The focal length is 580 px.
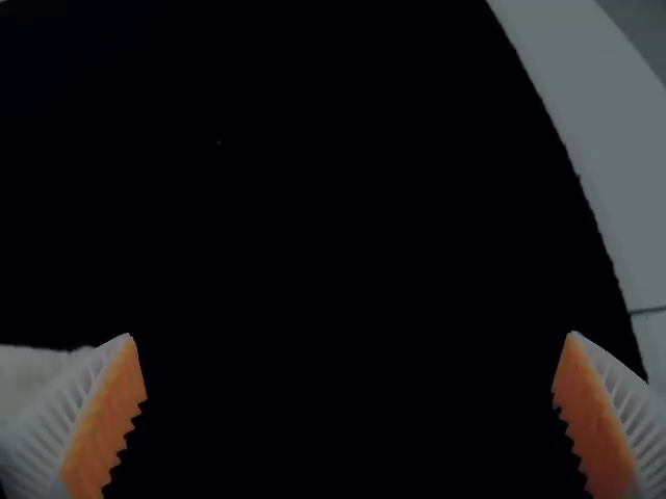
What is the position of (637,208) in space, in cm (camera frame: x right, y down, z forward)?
(23.1, -4.0, 39.2)

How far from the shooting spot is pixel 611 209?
0.389 m

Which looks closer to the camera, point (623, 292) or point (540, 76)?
point (623, 292)

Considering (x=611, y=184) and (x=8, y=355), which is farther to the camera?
(x=611, y=184)

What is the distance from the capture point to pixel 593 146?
43.2cm

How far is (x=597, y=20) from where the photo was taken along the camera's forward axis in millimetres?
587

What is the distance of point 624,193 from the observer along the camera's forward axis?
40.0 centimetres

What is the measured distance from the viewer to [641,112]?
1.544 feet

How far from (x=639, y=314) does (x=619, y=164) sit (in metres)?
0.149

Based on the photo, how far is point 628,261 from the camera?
360mm

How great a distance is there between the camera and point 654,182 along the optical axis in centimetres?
41.2

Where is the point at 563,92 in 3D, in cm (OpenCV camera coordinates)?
(20.7, -15.6, 47.7)

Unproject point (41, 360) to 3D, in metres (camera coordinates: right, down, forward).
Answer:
(-0.169, 0.057, 0.279)

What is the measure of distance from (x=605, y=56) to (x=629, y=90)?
0.207 feet

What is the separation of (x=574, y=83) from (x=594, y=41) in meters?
0.119

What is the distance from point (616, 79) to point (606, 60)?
36mm

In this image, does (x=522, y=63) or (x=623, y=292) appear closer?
(x=623, y=292)

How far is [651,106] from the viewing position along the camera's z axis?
48.0 centimetres

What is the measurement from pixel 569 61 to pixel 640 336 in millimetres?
318

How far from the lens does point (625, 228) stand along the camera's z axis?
1.242ft

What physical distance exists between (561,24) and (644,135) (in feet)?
0.645
